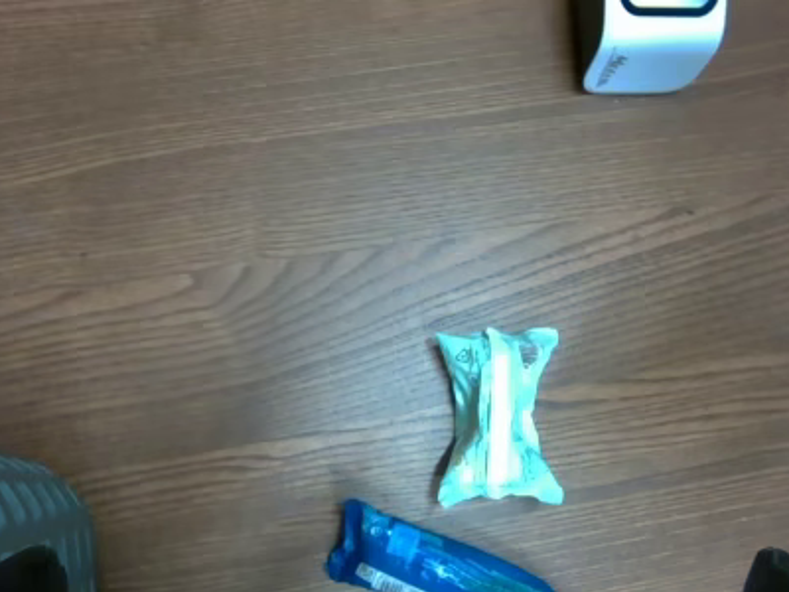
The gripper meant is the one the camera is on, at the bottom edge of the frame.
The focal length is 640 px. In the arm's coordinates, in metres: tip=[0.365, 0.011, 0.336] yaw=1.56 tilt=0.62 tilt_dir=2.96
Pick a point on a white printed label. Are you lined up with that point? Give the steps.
White printed label: pixel (385, 583)
Where the gripper would land if lowered straight down: (333, 482)
Offset right in the image ≈ 0.034 m
Offset up in the image ≈ -0.061 m
Image right, in the arm's axes = (cos(yaw), sin(yaw)) = (cos(1.56), sin(1.56)) = (0.011, 1.000)
Image up, in the arm's axes = (-sin(yaw), cos(yaw)) = (-1.000, 0.011)
Move = offset right × image right + offset up × image up = 0.034 × (0.011, 1.000) + (-0.061) × (-1.000, 0.011) = (0.061, 0.033) m
Target = tip + move = (0.365, 0.011) + (0.061, 0.033) = (0.426, 0.044) m
Length of the move = √(0.061² + 0.033²) = 0.069 m
Lined up (within 0.02 m)? 0.069 ≥ 0.02, so no
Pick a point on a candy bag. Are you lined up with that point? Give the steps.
Candy bag: pixel (496, 362)
Where the gripper would land if lowered straight down: (333, 482)
Offset right in the image ≈ 0.101 m
Offset up in the image ≈ 0.079 m
Image right, in the arm's axes = (cos(yaw), sin(yaw)) = (cos(1.56), sin(1.56)) = (0.011, 1.000)
Image up, in the arm's axes = (-sin(yaw), cos(yaw)) = (-1.000, 0.011)
Move = offset right × image right + offset up × image up = 0.101 × (0.011, 1.000) + 0.079 × (-1.000, 0.011) = (-0.078, 0.102) m
Target = tip + move = (0.365, 0.011) + (-0.078, 0.102) = (0.287, 0.113) m
Length of the move = √((-0.078)² + 0.102²) = 0.128 m
Lined up (within 0.02 m)? 0.128 ≥ 0.02, so no
